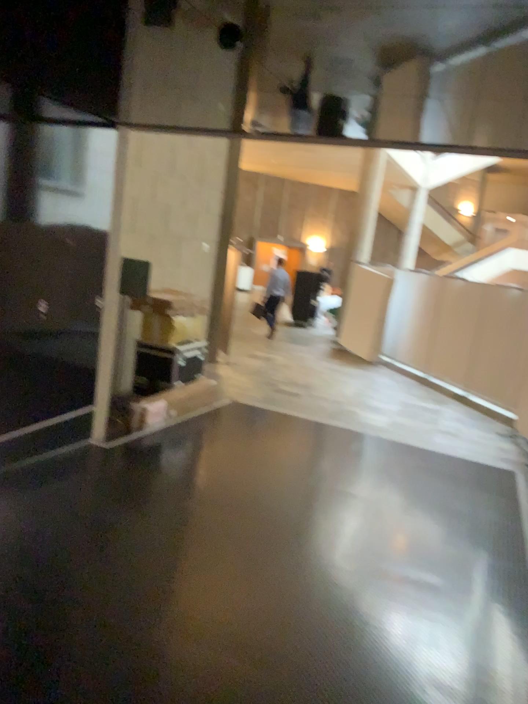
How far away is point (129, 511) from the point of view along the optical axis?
4.09m

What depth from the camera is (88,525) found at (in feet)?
12.6

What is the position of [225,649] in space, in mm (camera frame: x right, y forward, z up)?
(-188, 2791, -1417)

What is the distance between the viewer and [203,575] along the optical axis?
3.42 meters

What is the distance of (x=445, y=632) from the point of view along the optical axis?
3180 millimetres

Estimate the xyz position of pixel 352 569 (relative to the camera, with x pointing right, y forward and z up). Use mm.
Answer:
(551, 3740, -1393)

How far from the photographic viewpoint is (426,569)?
152 inches

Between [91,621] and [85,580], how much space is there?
37 cm

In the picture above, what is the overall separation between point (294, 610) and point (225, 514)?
46.6 inches

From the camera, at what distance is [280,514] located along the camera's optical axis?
14.5ft

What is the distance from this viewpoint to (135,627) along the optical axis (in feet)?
9.32

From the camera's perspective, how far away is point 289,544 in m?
3.97

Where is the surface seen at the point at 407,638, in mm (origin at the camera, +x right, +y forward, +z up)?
(745, 3092, -1513)

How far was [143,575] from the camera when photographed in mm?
3307
